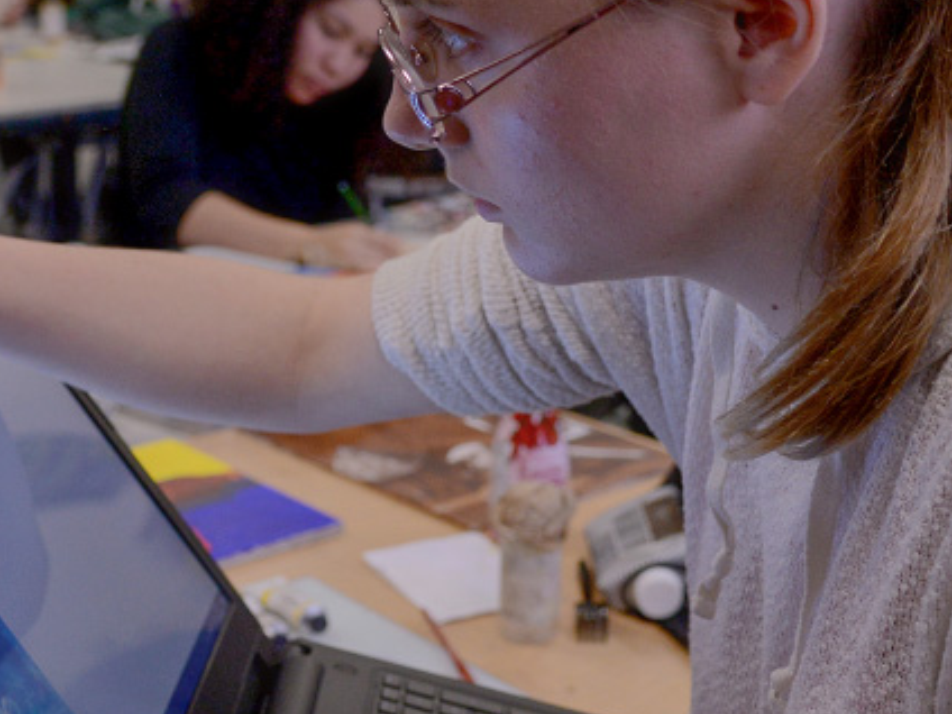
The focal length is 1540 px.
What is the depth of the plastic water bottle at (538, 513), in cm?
121.7
